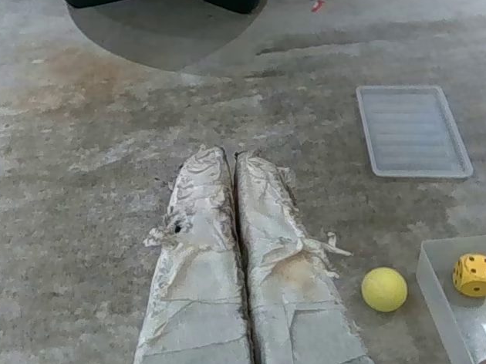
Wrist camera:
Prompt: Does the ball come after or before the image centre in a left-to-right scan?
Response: after

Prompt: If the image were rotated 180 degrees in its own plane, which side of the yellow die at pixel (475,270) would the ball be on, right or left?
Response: right

